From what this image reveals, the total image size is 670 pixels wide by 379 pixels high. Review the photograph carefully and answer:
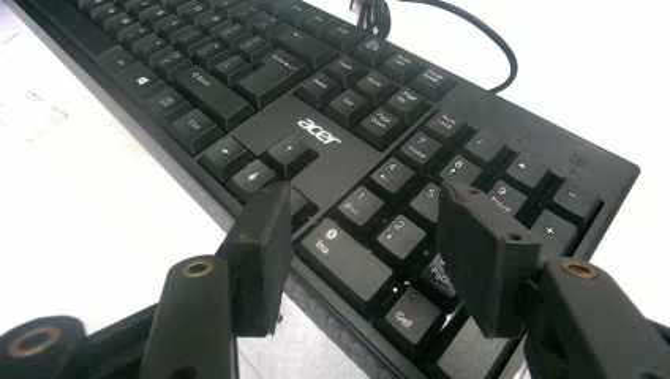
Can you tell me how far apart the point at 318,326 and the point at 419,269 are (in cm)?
4.1

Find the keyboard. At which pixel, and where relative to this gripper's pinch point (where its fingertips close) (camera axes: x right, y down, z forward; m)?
(316,135), offset (-0.017, -0.031, 0.042)

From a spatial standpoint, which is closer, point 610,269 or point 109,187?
point 610,269

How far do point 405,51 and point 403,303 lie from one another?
0.434ft

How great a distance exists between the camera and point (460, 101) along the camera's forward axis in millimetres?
162

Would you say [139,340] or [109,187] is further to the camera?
[109,187]

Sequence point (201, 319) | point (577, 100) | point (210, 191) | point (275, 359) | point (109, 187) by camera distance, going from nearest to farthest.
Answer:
point (201, 319), point (275, 359), point (210, 191), point (109, 187), point (577, 100)

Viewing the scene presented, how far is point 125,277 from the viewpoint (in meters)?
0.135

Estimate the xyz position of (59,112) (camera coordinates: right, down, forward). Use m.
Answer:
(-0.154, -0.043, 0.191)

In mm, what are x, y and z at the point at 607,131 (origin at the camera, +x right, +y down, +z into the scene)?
(141, -30, 176)

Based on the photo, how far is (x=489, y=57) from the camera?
213 mm

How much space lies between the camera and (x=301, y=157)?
145 mm

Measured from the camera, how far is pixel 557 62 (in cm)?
21.0

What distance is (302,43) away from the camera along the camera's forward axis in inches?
7.33

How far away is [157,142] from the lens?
0.519ft

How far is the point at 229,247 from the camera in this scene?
0.070 meters

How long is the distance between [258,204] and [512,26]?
0.769ft

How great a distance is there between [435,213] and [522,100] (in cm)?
11.0
